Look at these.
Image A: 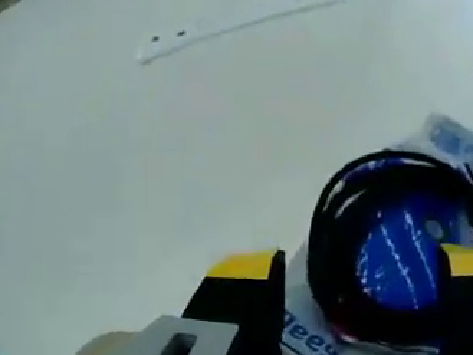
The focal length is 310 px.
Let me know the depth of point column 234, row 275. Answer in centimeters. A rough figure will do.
10 cm

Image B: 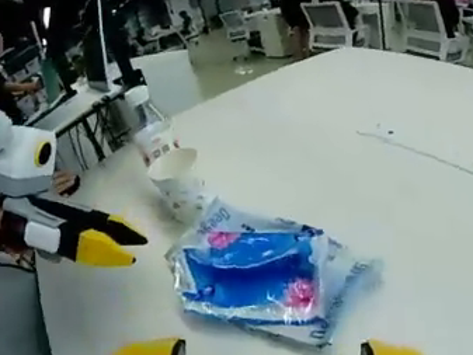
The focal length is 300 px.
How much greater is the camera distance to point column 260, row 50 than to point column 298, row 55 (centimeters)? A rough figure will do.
84 cm

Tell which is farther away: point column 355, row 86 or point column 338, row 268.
Point column 355, row 86

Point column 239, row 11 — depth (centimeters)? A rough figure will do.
430 cm

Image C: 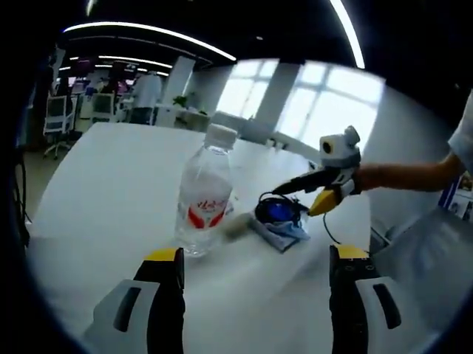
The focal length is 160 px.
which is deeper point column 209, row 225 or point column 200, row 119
Point column 200, row 119

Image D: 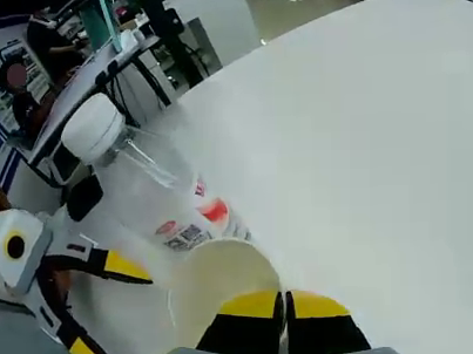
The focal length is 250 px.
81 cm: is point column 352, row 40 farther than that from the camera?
Nope

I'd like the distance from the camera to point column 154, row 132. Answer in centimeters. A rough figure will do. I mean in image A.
25 cm

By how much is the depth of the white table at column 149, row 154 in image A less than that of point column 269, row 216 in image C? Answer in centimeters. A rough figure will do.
8 cm

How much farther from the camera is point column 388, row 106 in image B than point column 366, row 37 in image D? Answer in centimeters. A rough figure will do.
18 cm

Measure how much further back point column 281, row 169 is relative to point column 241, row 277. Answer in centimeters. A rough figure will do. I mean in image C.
68 cm

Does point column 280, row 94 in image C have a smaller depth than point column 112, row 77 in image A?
Nope

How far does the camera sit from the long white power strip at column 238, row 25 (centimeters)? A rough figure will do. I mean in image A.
33 cm

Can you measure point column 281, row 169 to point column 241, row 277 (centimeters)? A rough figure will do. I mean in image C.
73 cm

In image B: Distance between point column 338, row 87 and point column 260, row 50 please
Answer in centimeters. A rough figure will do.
416 cm

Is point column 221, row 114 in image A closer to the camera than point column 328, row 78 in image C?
Yep

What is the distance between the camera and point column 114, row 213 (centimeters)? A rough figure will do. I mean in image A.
22 cm

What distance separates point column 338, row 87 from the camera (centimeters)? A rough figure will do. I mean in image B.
67 cm

